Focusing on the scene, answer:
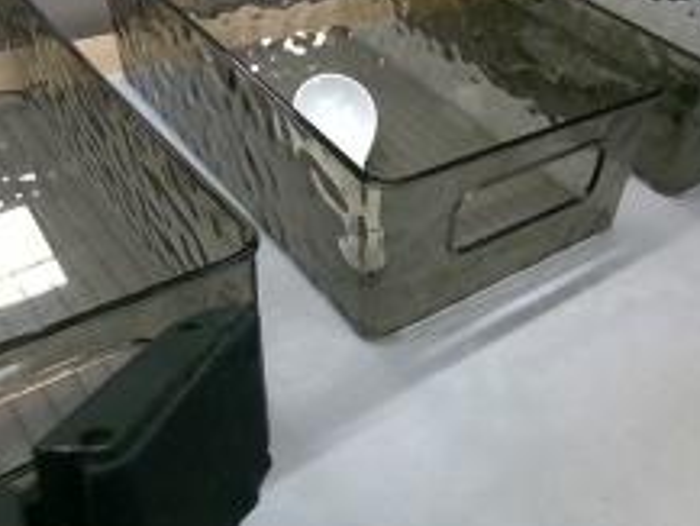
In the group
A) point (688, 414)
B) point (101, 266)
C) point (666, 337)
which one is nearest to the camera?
point (688, 414)

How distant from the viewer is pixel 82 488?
0.220ft

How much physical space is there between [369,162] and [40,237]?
0.153m

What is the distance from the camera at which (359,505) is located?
0.739 ft

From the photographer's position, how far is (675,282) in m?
0.307

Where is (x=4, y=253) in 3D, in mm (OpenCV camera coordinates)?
(-137, -3, 311)

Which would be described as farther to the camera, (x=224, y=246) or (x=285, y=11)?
(x=285, y=11)

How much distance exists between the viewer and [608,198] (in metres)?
0.315

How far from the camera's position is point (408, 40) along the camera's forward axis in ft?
1.428

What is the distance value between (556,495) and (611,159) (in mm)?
148

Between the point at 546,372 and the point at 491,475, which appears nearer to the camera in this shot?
the point at 491,475

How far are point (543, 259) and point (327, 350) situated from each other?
0.111 meters

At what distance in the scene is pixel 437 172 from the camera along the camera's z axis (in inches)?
9.24

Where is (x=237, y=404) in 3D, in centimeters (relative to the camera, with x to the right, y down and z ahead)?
(-1.4, 1.8, 9.1)

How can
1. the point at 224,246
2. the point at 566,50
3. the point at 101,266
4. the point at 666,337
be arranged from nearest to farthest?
1. the point at 224,246
2. the point at 666,337
3. the point at 101,266
4. the point at 566,50

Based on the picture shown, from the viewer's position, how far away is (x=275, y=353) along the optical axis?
0.275m

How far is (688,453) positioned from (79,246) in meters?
0.258

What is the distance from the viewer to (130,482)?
0.067 meters

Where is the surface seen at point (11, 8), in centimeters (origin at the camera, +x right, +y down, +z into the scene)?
(-14.8, -11.4, 34.8)

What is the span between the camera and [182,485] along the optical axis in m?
0.076

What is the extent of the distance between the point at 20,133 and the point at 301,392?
0.214 metres

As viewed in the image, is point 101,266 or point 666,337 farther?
point 101,266

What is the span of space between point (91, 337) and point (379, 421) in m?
0.105
